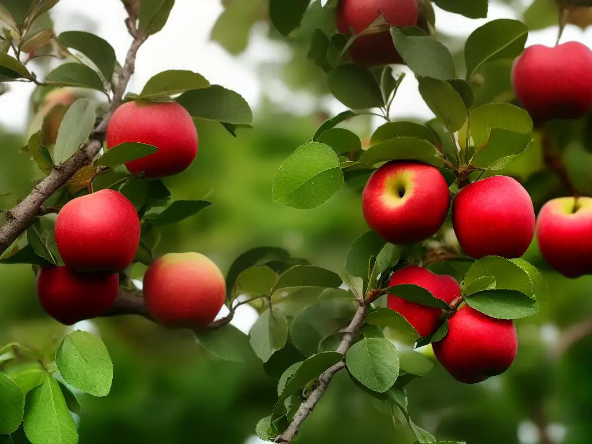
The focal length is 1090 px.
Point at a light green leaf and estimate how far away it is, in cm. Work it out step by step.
Position in the image: (309, 177)
Edges: (274, 201), (337, 155)
Span in the image = sqrt((337 - 274)^2 + (201 - 155)^2) = 78 px
Actual span: about 6.0 cm
Depth = focal length * actual span / span in the image = 1090 * 6.0 / 78 = 83.8 cm
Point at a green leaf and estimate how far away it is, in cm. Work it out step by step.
Position in the image: (217, 105)
Edges: (177, 97), (252, 114)
Span in the image = sqrt((252 - 177)^2 + (114 - 97)^2) = 77 px
Actual span: about 6.5 cm
Depth = focal length * actual span / span in the image = 1090 * 6.5 / 77 = 92.0 cm
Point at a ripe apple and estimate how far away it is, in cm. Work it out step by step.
Position in the image: (155, 133)
Edges: (113, 115), (195, 155)
Span in the image = sqrt((195 - 113)^2 + (155 - 115)^2) = 91 px
Actual span: about 7.4 cm
Depth = focal length * actual span / span in the image = 1090 * 7.4 / 91 = 88.6 cm
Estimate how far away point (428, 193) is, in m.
0.853
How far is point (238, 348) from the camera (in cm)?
97.8
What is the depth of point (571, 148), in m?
1.139
